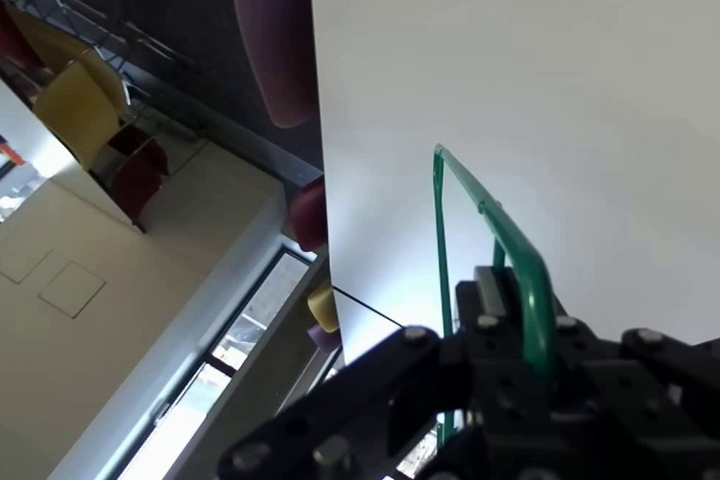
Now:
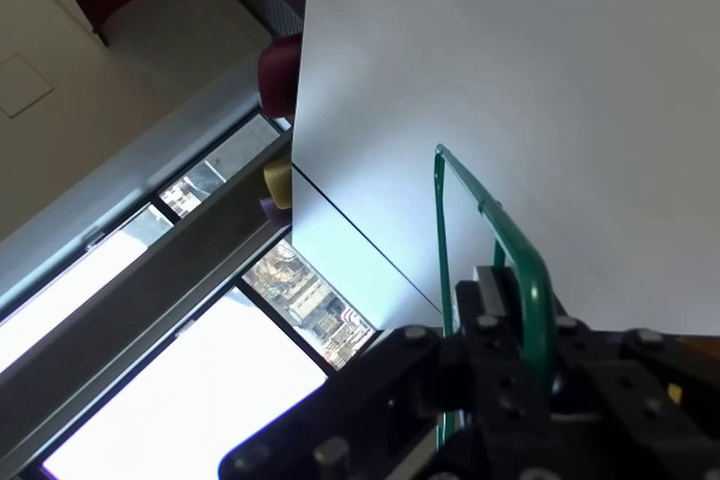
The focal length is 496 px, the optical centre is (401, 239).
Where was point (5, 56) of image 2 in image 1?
[61, 267]
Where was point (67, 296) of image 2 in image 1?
[143, 477]
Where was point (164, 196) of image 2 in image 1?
[216, 353]
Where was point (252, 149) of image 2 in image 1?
[283, 289]
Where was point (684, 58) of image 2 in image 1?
[632, 113]
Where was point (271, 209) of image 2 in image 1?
[319, 335]
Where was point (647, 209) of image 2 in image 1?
[654, 233]
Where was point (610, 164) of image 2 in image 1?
[609, 206]
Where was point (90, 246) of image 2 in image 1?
[158, 420]
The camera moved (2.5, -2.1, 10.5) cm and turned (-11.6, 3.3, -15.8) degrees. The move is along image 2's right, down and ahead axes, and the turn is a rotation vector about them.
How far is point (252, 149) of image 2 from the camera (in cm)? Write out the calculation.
Same point in image 1: (283, 289)
Lens distortion: small
With the camera's turn undone = (283, 289) rotated by (11.6, -3.3, 15.8) degrees = (256, 151)
Shift in x = 256 - 252 = 4 px, too small to triangulate
Depth by eye ≈ 354.4 cm
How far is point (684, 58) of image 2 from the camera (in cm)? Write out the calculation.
Same point in image 1: (632, 113)
Lens distortion: small
With the camera's turn undone = (632, 113) rotated by (11.6, -3.3, 15.8) degrees = (651, 74)
Shift in x = 651 - 684 = -33 px
Pixels from centre = 651 - 401 = 250 px
Depth = (focal length × move right - pixels from centre × move ahead) / shift = (496 × 2.5 - 250 × 10.5) / (-33) = (1240 - 2625) / (-33) = -1385 / (-33) = 42.0 cm
